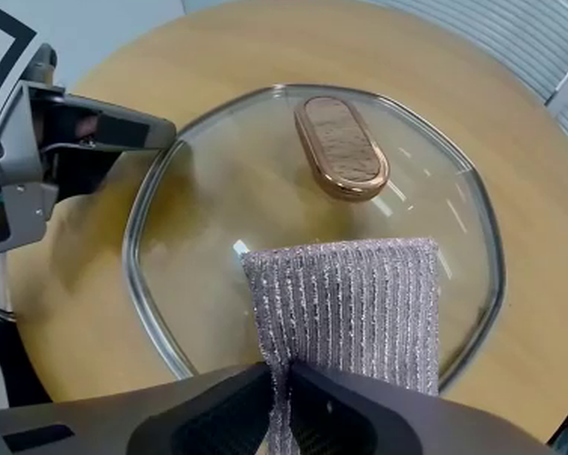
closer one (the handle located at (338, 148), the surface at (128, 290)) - the handle located at (338, 148)
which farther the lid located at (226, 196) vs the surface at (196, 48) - the surface at (196, 48)
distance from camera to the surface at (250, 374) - 86 millimetres
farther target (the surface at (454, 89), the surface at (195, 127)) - the surface at (454, 89)
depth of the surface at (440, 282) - 144 millimetres
